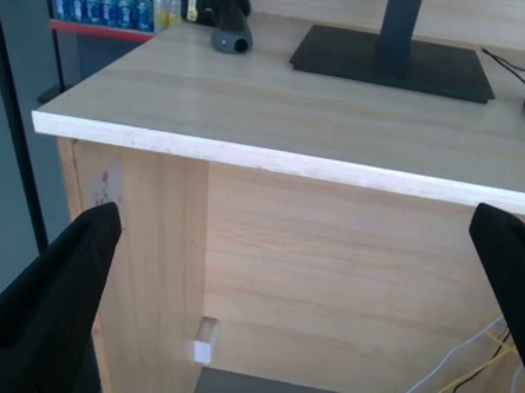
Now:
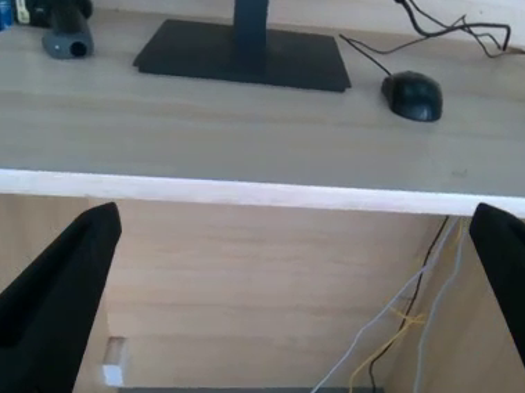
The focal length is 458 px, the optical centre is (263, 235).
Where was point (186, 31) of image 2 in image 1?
[333, 36]
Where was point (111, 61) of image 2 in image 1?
[267, 58]
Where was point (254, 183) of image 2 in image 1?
[405, 174]
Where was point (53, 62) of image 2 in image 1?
[218, 56]
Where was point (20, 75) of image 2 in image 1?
[193, 63]
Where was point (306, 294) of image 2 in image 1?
[399, 305]
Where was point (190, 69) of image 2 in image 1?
[340, 70]
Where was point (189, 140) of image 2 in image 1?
[343, 131]
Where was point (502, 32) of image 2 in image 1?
out of view
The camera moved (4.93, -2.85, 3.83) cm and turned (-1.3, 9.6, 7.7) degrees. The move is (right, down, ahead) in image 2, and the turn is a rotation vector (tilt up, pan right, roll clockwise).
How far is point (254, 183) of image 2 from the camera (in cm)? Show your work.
Same point in image 1: (405, 174)
Lens distortion: small
Without the rotation = (405, 174) rotated by (1.3, -9.6, -7.7) degrees = (315, 153)
Parallax in x = 315 - 254 = 61 px
Pixels from centre = 315 - 263 = 52 px
Depth = (focal length × move right - pixels from centre × move ahead) / parallax = (458 × 4.93 - 52 × 3.83) / 61 = (2257.94 - 199.16) / 61 = 2058.78 / 61 = 33.8 cm
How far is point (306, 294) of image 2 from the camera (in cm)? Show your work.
Same point in image 1: (399, 305)
Lens distortion: small
Without the rotation = (399, 305) rotated by (1.3, -9.6, -7.7) degrees = (326, 279)
Parallax in x = 326 - 306 = 20 px
Pixels from centre = 326 - 263 = 63 px
Depth = (focal length × move right - pixels from centre × move ahead) / parallax = (458 × 4.93 - 63 × 3.83) / 20 = (2257.94 - 241.29) / 20 = 2016.65 / 20 = 100.8 cm
